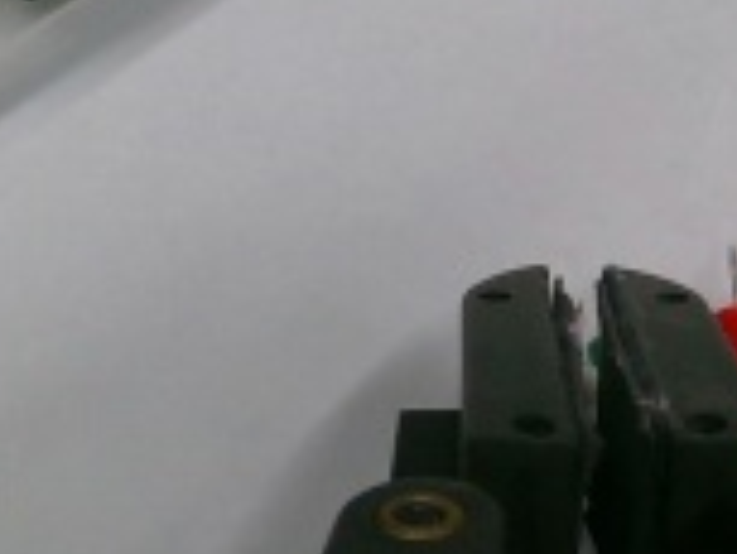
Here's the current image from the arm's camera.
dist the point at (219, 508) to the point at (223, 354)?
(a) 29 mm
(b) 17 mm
(b)
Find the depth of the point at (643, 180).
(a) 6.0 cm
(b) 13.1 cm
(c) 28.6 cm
(b)
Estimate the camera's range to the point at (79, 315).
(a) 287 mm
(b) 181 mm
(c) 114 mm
(c)
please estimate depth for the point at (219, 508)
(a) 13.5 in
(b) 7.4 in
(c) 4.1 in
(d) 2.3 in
(c)
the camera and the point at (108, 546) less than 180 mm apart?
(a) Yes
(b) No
(a)
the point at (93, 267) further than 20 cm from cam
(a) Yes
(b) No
(b)
